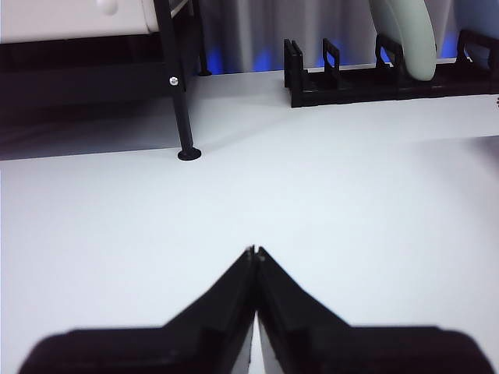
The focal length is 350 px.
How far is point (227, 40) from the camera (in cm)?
71.4
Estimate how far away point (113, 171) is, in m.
0.418
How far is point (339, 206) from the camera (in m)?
0.332
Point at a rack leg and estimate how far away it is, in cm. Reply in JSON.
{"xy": [189, 153], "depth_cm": 43.5}
